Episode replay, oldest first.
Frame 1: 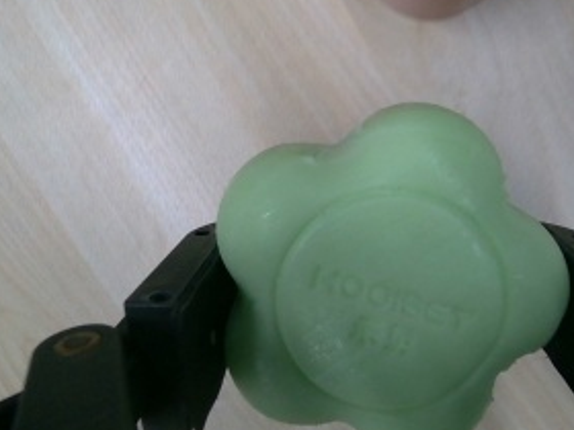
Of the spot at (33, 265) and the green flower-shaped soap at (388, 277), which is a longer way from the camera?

The spot at (33, 265)

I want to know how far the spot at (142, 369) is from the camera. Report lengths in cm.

Approximately 7.0 cm

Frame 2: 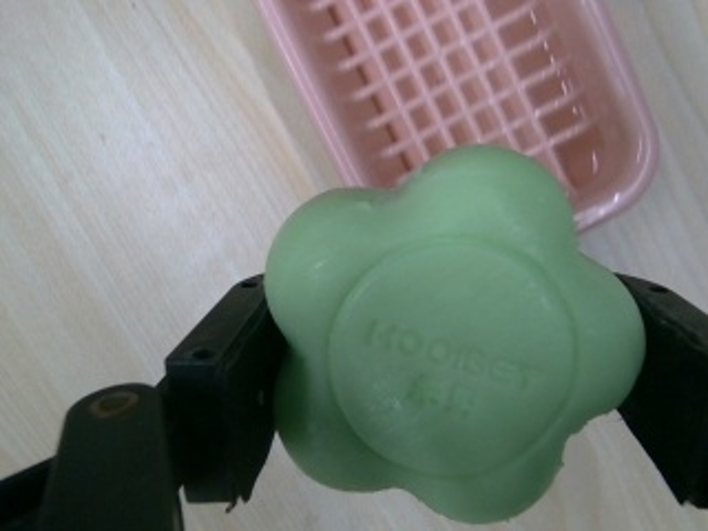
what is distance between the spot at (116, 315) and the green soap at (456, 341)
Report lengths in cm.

Approximately 15.4 cm

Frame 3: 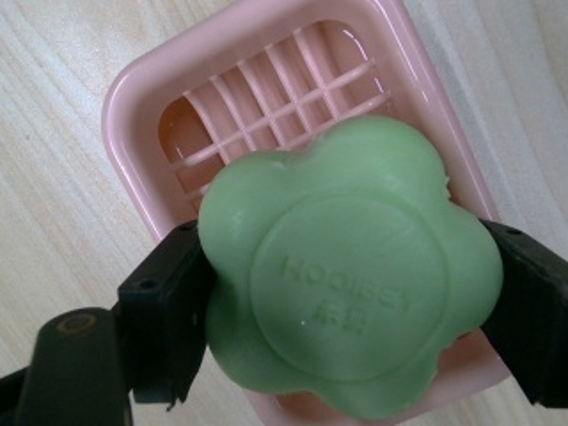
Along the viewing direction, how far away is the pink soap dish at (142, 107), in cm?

Approximately 10.3 cm

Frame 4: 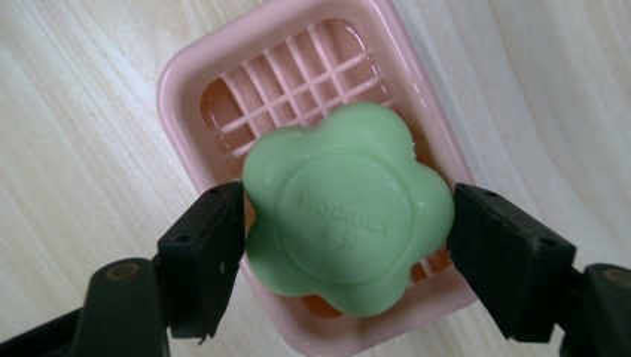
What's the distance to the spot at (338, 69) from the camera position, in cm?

Approximately 11.7 cm

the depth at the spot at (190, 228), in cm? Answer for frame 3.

Approximately 10.7 cm

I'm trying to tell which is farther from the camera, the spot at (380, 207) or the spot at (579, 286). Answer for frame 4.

The spot at (380, 207)

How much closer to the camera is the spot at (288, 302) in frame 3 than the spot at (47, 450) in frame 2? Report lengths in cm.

12.0 cm

